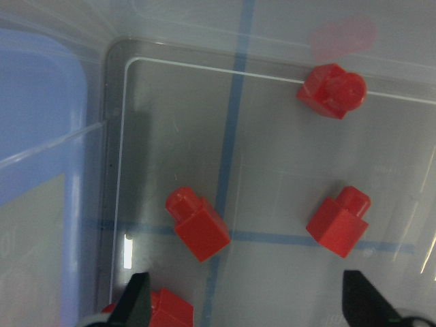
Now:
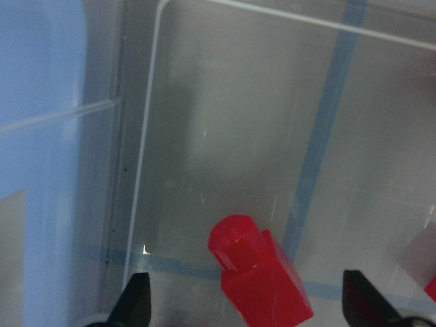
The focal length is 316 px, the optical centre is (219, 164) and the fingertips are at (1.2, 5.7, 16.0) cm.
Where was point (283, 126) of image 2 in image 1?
[206, 131]
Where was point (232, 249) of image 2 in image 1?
[178, 205]
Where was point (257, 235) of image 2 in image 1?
[193, 197]
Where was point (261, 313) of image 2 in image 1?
[198, 243]
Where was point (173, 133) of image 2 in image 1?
[139, 139]
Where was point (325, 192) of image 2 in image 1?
[238, 171]
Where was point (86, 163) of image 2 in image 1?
[85, 163]
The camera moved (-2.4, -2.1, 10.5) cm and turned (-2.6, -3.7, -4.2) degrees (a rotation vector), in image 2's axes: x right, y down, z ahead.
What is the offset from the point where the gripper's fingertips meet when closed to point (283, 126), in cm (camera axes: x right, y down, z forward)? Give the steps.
In image 1: (206, 131)
Lens distortion: small
Without the rotation = (206, 131) rotated by (2.6, 3.7, 4.2) degrees = (229, 116)
Shift in x = 229 - 283 = -54 px
Pixels from centre = 229 - 219 = 10 px
Depth = (focal length × move right - pixels from centre × move ahead) / shift = (316 × (-2.4) - 10 × 10.5) / (-54) = (-758.4 - 105) / (-54) = -863.4 / (-54) = 16.0 cm
Right of the camera = (x - centre x) × depth / focal length = (283 - 219) × 16.0 / 316 = 3.2 cm
Down from the camera = (y - centre y) × depth / focal length = (126 - 164) × 16.0 / 316 = -1.9 cm
From the fingertips = (right, down, depth) - fingertips = (3.2, -1.9, 16.0) - (1.2, 5.7, 16.0) = (2.0, -7.6, 0.0) cm
Would the fingertips close on that exact spot? no
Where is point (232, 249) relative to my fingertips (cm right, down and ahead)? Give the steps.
In image 1: (178, 205)
Lens distortion: small
Without the rotation = (178, 205) rotated by (2.6, 3.7, 4.2) degrees = (196, 188)
Shift in y = 188 - 249 = -61 px
Pixels from centre = 188 - 164 = 24 px
Depth = (focal length × move down - pixels from centre × move ahead) / shift = (316 × (-2.1) - 24 × 10.5) / (-61) = (-663.6 - 252) / (-61) = -915.6 / (-61) = 15.0 cm
Right of the camera = (x - centre x) × depth / focal length = (232 - 219) × 15.0 / 316 = 0.6 cm
Down from the camera = (y - centre y) × depth / focal length = (249 - 164) × 15.0 / 316 = 4.0 cm
From the fingertips = (right, down, depth) - fingertips = (0.6, 4.0, 15.0) - (1.2, 5.7, 16.0) = (-0.6, -1.7, -1.0) cm
Would the fingertips close on that exact spot? no
